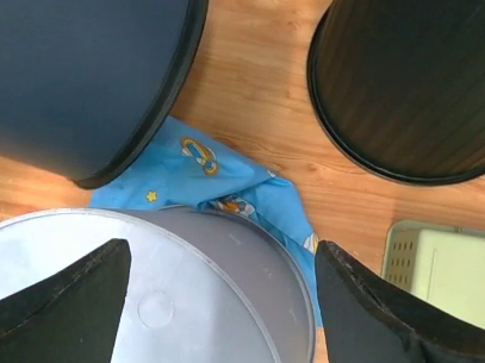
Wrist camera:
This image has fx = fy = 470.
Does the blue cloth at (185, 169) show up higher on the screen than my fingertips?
yes
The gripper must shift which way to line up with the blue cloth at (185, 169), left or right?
left
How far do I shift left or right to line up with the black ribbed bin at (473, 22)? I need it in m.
right 0.119 m
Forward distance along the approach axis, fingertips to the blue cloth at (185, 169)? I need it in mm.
235 mm
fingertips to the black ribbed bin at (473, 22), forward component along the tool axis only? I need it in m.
0.125 m
